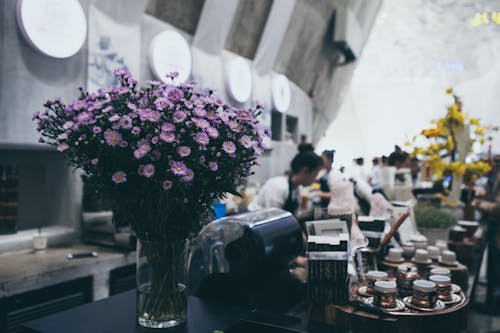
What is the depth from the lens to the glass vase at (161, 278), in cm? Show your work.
Edge pixels: (161, 242), (161, 329)
Actual size across the line of sight ~ 21.9 cm
Size in pixels = 329 - 242 = 87 px
Focal length ~ 430 px
Depth = focal length * actual size / size in pixels = 430 * 21.9 / 87 = 108.2 cm
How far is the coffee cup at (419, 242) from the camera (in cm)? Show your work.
Edge pixels: (409, 240), (427, 240)
Actual size across the line of sight ~ 8.6 cm
Size in pixels = 427 - 409 = 18 px
Depth = focal length * actual size / size in pixels = 430 * 8.6 / 18 = 205.4 cm
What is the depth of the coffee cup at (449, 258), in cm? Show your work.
Edge pixels: (438, 262), (458, 262)
Actual size across the line of sight ~ 8.5 cm
Size in pixels = 458 - 438 = 20 px
Depth = focal length * actual size / size in pixels = 430 * 8.5 / 20 = 182.8 cm
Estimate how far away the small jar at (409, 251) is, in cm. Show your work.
Edge pixels: (408, 241), (408, 259)
Actual size across the line of sight ~ 8.3 cm
Size in pixels = 259 - 241 = 18 px
Depth = focal length * actual size / size in pixels = 430 * 8.3 / 18 = 198.3 cm
